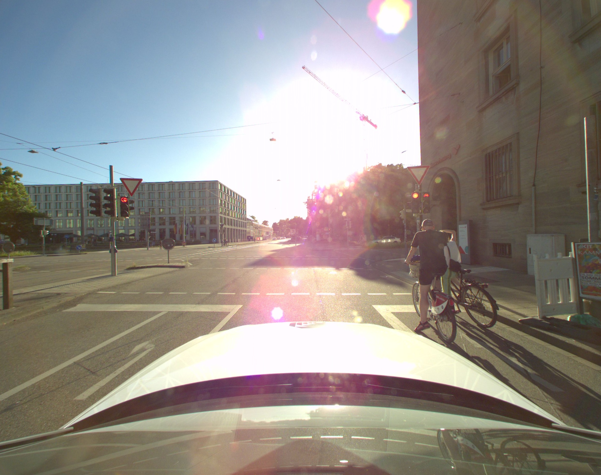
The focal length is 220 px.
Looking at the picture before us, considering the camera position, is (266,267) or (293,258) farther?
(293,258)

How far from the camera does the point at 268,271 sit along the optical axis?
10.2 m

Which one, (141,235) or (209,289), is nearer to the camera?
(209,289)

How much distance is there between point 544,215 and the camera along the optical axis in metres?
7.06

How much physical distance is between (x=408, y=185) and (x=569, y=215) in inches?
1525

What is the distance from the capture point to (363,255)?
58.9 feet

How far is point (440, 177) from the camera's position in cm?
1286

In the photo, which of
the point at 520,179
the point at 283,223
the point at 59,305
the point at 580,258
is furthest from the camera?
the point at 283,223

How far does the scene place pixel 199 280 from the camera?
323 inches

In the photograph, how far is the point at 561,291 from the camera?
3.67 meters

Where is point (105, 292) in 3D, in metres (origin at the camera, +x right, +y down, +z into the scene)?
(-5.79, 1.61, 6.53)

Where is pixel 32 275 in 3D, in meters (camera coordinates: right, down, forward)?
(-12.75, 1.81, 10.53)

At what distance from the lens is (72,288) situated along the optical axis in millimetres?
6984

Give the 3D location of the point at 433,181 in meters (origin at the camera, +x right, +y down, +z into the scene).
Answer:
(7.49, -3.16, 13.12)

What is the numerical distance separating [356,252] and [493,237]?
1192 centimetres

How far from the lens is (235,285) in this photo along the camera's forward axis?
24.2 feet

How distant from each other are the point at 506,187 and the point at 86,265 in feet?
73.4

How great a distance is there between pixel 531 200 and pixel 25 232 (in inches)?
2462

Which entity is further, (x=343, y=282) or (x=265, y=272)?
(x=265, y=272)

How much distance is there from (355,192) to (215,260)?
32.8 meters

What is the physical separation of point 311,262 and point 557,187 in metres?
10.7

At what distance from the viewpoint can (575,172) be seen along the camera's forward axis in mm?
6200

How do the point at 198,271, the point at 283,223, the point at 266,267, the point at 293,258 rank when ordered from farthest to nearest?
the point at 283,223, the point at 293,258, the point at 266,267, the point at 198,271
